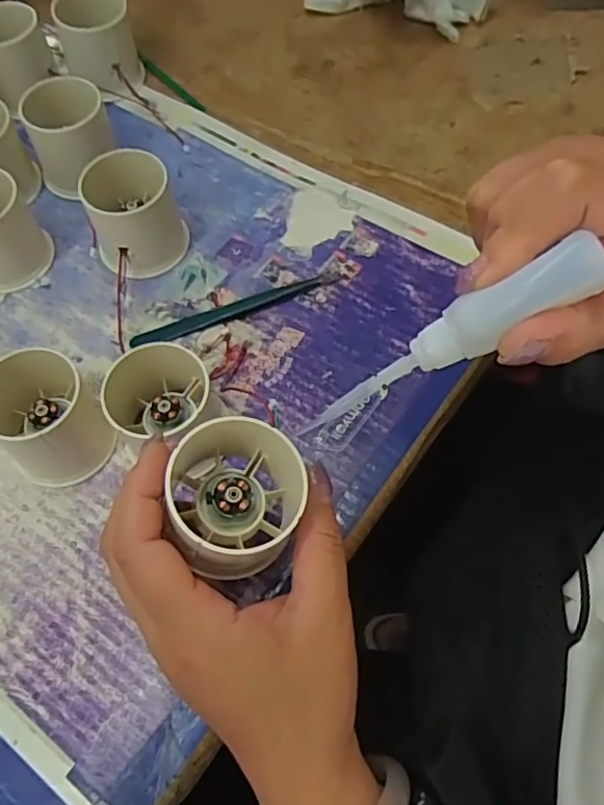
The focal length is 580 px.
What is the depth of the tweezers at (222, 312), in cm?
34.4
